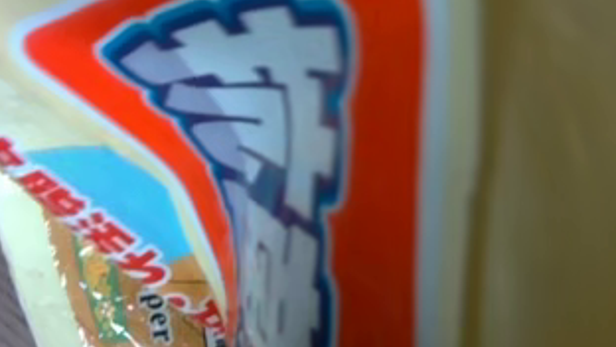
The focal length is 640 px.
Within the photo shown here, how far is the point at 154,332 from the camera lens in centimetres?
11.7

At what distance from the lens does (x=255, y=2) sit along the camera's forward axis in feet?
0.217

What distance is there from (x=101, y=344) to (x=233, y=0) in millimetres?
77

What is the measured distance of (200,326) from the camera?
11.5 cm

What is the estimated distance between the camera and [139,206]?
0.106m

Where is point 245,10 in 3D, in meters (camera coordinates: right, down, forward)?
(-0.006, -0.017, 0.067)

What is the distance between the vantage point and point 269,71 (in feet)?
0.217

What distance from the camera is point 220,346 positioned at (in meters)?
0.115

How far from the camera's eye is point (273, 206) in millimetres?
66

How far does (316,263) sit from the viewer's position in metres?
0.061

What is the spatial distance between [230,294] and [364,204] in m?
0.055

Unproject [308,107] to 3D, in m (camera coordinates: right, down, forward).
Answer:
(0.000, -0.006, 0.061)

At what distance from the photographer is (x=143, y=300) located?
0.116m

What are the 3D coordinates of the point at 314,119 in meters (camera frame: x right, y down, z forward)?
(0.001, -0.005, 0.061)

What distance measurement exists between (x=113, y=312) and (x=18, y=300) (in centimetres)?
2.1
